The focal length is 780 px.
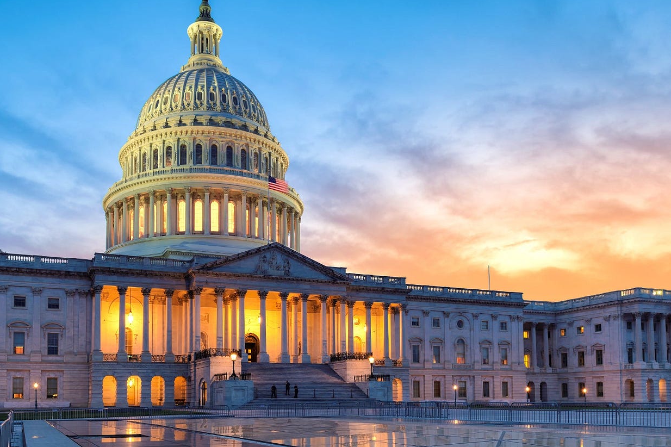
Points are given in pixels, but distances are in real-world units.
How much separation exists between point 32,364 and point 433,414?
46579mm

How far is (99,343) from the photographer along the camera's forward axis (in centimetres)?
7548

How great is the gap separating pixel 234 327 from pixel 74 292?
16559 mm

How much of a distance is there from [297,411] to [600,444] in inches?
1370

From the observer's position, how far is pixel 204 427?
30.9 meters

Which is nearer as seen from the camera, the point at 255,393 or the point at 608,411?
the point at 608,411

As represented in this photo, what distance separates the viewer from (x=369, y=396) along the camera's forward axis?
241 ft

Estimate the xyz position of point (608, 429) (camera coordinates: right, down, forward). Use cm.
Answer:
(1025, 773, 2950)

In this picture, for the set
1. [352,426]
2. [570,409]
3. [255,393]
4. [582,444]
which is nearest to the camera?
[582,444]

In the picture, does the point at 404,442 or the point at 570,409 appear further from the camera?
the point at 570,409

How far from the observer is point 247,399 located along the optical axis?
216 ft

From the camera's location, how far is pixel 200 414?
48.9 meters

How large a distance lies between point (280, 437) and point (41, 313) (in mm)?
59838

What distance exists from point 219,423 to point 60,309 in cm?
4844

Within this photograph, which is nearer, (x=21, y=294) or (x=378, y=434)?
(x=378, y=434)

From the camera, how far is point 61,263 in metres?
79.1

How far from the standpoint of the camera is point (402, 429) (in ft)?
89.4

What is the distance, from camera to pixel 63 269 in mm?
78165

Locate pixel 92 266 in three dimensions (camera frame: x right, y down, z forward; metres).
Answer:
(-24.28, 4.26, 77.44)

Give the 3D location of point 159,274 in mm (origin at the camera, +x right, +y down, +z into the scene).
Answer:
(-17974, 5182, 79201)

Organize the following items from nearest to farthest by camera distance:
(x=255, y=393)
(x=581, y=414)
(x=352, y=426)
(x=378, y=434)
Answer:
(x=378, y=434)
(x=352, y=426)
(x=581, y=414)
(x=255, y=393)

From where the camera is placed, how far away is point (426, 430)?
26.4 metres

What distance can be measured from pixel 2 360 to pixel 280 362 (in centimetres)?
2691
